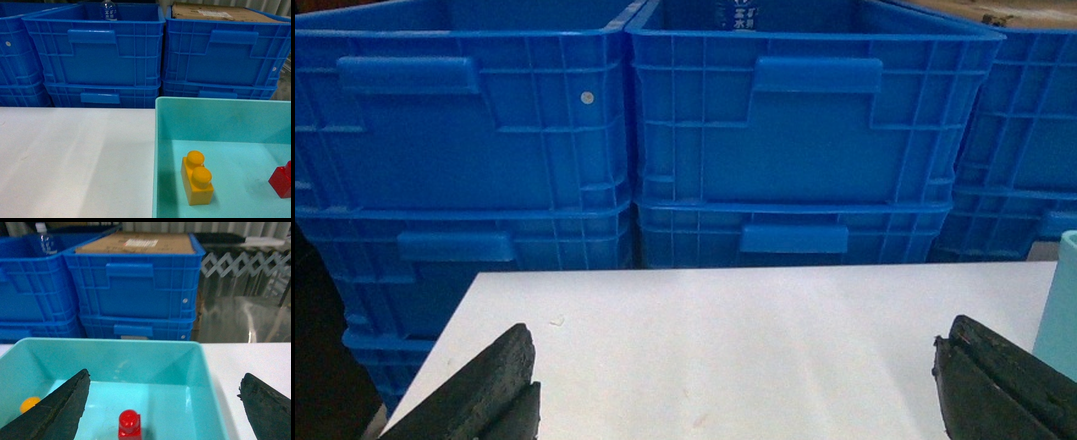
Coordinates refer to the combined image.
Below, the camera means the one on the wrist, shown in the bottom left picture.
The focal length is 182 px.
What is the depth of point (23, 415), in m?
0.07
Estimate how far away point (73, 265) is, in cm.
41.9
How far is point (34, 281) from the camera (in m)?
0.41
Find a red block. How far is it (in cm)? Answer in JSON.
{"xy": [129, 425], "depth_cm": 23.5}
